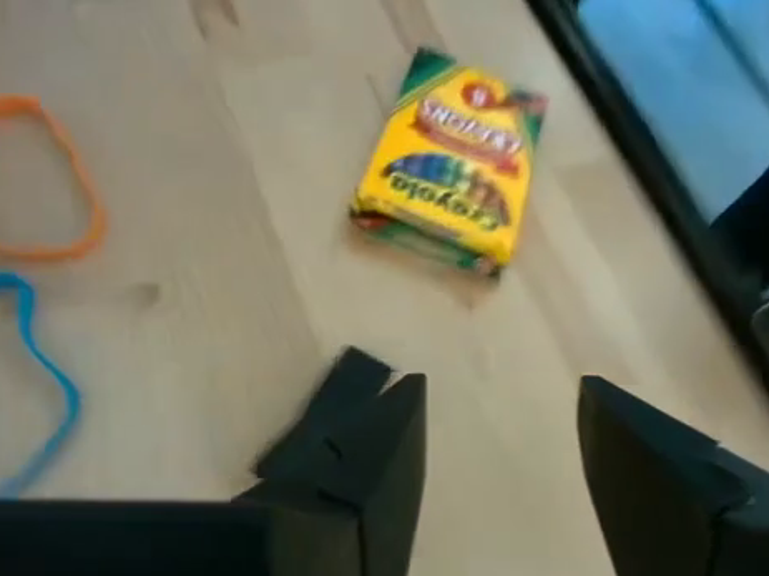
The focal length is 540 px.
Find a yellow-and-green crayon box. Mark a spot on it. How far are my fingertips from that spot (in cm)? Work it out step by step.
Where the fingertips would meet: at (498, 399), depth ≈ 11.0 cm
Yellow-and-green crayon box: at (440, 196), depth ≈ 23.3 cm
Ahead = object depth - fingertip depth = 23.3 - 11.0 = 12.3 cm
Right of the fingertips ≈ -1.3 cm
Down from the fingertips ≈ -6.6 cm
Total distance = √(ahead² + right² + down²) = √(12.3² + (-1.3)² + (-6.6)²) = 14.0 cm
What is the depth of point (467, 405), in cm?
21.0
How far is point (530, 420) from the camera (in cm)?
21.6
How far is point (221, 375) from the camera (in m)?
0.19
